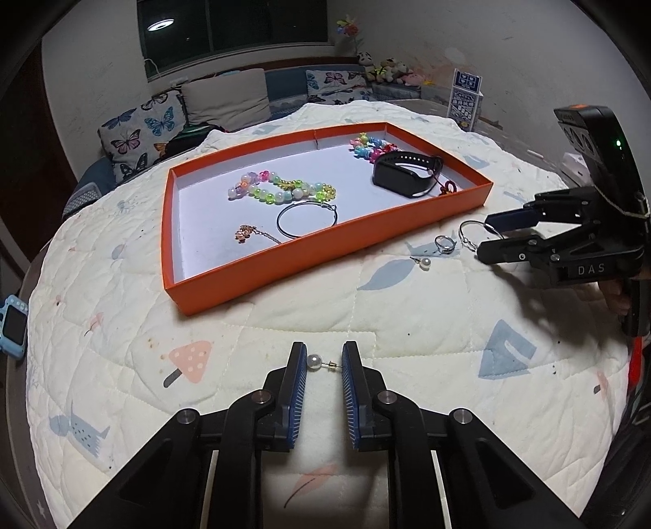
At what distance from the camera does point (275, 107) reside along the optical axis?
155.8 centimetres

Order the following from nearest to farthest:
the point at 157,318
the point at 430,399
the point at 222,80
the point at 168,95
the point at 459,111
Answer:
the point at 430,399 → the point at 157,318 → the point at 459,111 → the point at 168,95 → the point at 222,80

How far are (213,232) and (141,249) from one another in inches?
3.13

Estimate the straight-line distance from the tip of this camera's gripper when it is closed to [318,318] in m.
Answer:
0.019

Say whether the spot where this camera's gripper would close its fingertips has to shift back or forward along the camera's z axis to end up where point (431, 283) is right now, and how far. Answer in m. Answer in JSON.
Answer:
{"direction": "forward", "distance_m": 0.028}

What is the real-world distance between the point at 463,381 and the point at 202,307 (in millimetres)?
159

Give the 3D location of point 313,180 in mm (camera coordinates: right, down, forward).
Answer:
(-12, -104, 238)

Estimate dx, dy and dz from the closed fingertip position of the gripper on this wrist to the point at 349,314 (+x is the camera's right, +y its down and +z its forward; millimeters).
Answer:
(14, -17, 14)

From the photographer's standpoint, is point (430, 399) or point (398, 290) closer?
point (430, 399)

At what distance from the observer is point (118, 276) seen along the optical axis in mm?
168

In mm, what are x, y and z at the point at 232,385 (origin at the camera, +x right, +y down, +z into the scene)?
(-49, 54, 118)

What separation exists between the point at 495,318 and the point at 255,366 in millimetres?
152

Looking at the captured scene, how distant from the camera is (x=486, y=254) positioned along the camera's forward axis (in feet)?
0.540

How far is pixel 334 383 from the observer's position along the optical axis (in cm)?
12.0

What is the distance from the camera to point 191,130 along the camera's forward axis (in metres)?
1.179

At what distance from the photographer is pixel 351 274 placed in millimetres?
163

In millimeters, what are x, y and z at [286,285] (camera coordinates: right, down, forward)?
(-25, 2, 157)

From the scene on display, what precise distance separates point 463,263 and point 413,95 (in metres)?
2.115

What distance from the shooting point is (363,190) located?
227 millimetres

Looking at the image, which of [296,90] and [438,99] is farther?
[296,90]

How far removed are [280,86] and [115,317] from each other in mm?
2066

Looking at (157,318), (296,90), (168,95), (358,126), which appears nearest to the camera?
(157,318)

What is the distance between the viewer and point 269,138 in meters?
0.256

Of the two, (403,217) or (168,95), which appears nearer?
(403,217)

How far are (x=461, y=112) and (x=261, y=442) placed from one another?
59.1 centimetres

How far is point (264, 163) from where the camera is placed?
26.6cm

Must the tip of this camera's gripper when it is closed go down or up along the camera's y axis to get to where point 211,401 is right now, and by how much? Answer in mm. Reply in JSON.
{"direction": "down", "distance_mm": 28}
